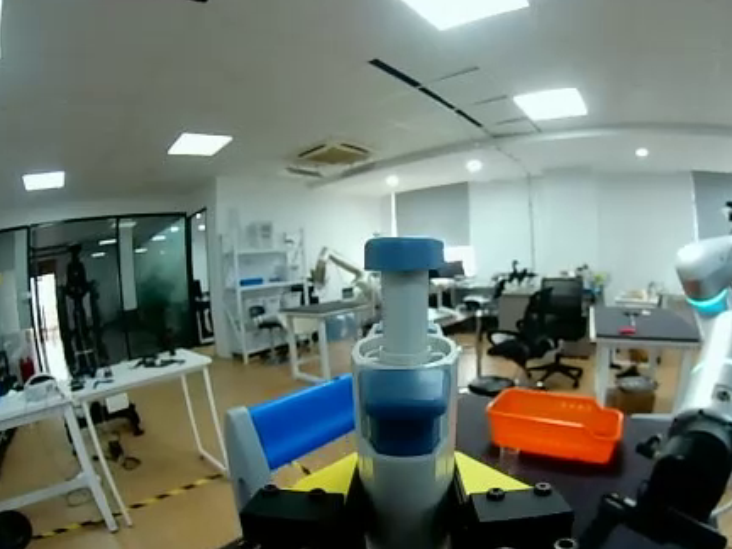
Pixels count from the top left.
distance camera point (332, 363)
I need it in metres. 4.149 m
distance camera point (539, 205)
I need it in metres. 5.063 m
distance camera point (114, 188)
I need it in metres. 4.288 m
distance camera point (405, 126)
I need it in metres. 3.669 m
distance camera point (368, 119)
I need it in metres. 3.441 m
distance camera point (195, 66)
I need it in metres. 2.039 m
